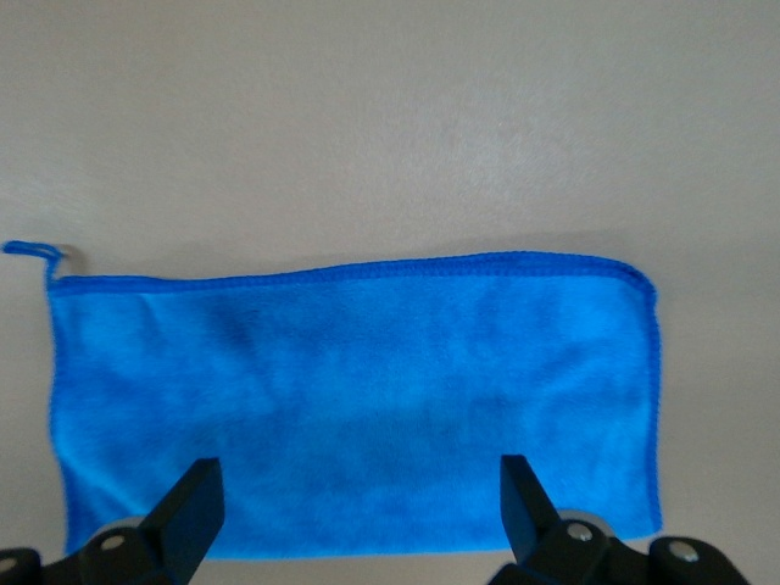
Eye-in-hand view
Moving straight along its axis, the tool tip reaches the level of the cloth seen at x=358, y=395 after 6.7 cm.
The off-center distance of the cloth from the gripper centerline is 0.5 cm left.
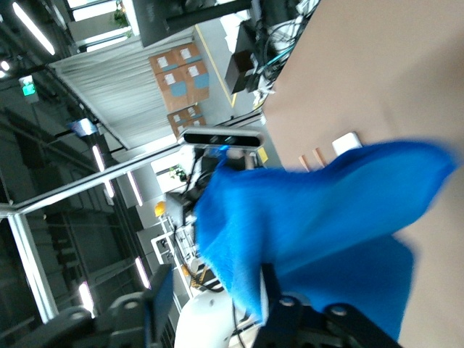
The off-center distance of the cloth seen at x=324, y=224 from the gripper centerline is 6.3 cm right.
